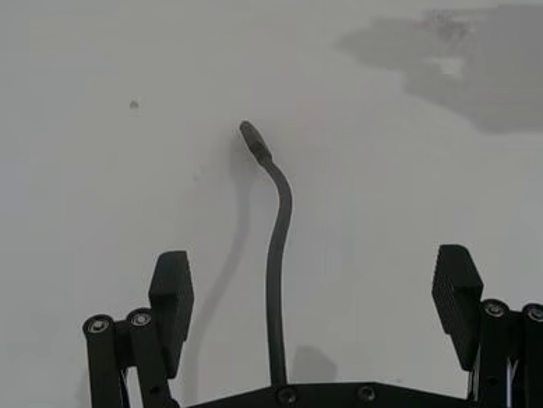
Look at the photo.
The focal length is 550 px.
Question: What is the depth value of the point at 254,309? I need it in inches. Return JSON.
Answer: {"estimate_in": 12.5}

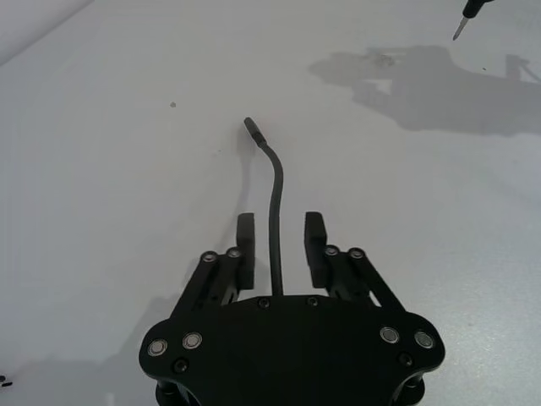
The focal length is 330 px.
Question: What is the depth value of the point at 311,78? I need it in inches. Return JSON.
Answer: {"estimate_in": 14.3}

